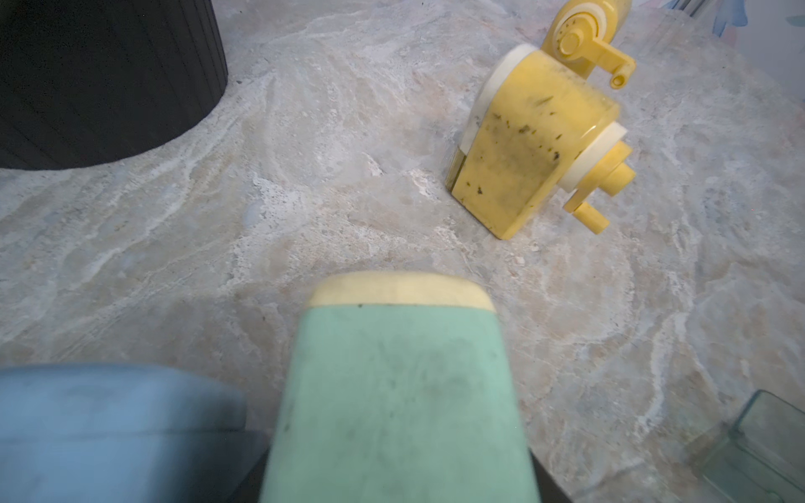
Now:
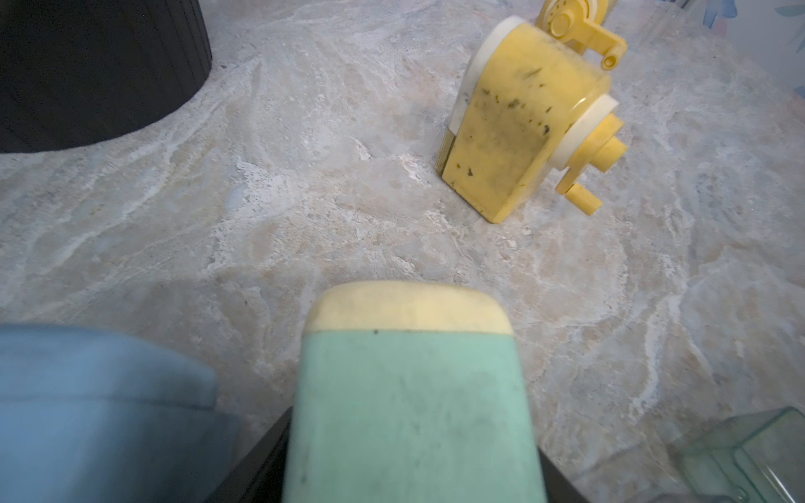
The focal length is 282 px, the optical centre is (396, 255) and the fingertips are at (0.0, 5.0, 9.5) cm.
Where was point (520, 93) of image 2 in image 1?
[530, 119]
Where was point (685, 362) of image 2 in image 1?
[690, 380]
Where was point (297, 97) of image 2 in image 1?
[310, 112]
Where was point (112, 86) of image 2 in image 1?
[135, 107]
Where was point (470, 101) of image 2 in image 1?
[481, 124]
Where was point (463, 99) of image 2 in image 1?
[474, 122]
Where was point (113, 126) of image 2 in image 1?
[135, 143]
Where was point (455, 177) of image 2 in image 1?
[464, 194]
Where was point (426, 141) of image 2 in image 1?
[435, 156]
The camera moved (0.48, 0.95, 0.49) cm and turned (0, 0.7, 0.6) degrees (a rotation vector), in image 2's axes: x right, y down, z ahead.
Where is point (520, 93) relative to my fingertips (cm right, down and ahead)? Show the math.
In image 1: (530, 119)
Lens distortion: small
Without the rotation = (530, 119) rotated by (0, -0.7, -0.6) degrees = (524, 118)
Disparity in y = 118 - 93 = 25 px
Pixels from centre = 118 - 255 = -137 px
Depth = (focal length * move down - pixels from centre * move ahead) / disparity = (282 * 0.95 - (-137) * 0.49) / 25 = (267.9 - (-67.13)) / 25 = 335.03 / 25 = 13.4 cm
Right of the camera: about 5.9 cm
Down from the camera: about -7.3 cm
From the fingertips = (right, down, depth) - fingertips = (5.9, -7.3, 13.4) - (0.0, 5.0, 9.5) = (5.9, -12.3, 3.9) cm
If I closed now, would that point be between the fingertips? no
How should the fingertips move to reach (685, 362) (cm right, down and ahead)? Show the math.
In image 1: (690, 380)
Lens distortion: small
Without the rotation = (690, 380) rotated by (0, -0.7, -0.6) degrees = (684, 375)
Disparity in y = 375 - 362 = 13 px
Pixels from centre = 375 - 255 = 120 px
Depth = (focal length * move down - pixels from centre * move ahead) / disparity = (282 * 0.95 - 120 * 0.49) / 13 = (267.9 - 58.8) / 13 = 209.1 / 13 = 16.1 cm
Right of the camera: about 16.6 cm
Down from the camera: about 5.7 cm
From the fingertips = (right, down, depth) - fingertips = (16.6, 5.7, 16.1) - (0.0, 5.0, 9.5) = (16.6, 0.7, 6.6) cm
If I closed now, would that point be between the fingertips? no
